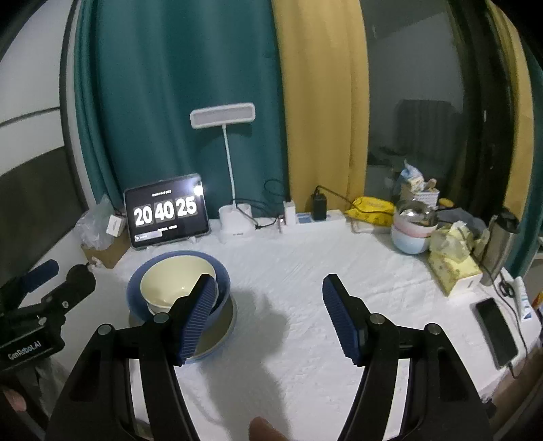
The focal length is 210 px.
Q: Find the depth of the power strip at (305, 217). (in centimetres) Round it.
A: Estimated at 59 centimetres.
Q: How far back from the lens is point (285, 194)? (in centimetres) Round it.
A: Depth: 63 centimetres.
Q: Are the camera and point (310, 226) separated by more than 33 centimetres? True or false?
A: true
